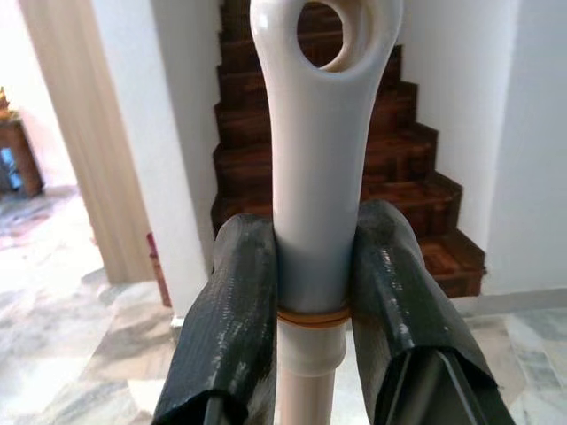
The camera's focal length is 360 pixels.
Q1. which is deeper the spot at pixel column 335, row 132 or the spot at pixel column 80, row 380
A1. The spot at pixel column 80, row 380.

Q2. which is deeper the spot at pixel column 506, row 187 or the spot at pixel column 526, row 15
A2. The spot at pixel column 506, row 187.

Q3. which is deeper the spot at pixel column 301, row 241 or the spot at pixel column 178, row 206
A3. The spot at pixel column 178, row 206.

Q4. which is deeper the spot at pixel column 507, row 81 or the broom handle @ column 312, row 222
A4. The spot at pixel column 507, row 81.

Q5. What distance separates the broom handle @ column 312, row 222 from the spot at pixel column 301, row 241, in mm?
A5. Around 5mm.

